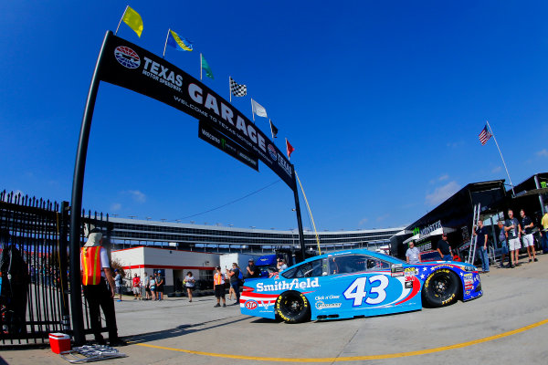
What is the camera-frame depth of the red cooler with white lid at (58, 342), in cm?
479.3
